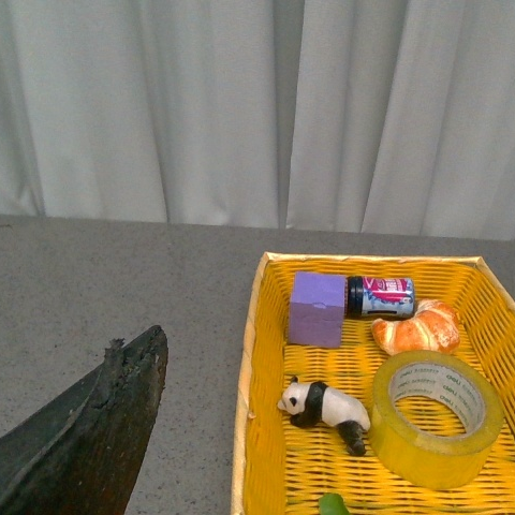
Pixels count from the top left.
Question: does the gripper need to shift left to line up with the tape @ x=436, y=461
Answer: nope

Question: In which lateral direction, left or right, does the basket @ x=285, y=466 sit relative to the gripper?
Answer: left

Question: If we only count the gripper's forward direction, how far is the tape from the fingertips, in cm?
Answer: 12.9 cm

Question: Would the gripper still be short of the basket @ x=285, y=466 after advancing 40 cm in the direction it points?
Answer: nope

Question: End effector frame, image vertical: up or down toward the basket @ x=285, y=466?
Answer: down

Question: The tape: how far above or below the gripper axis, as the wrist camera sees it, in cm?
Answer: down: 23.0 cm

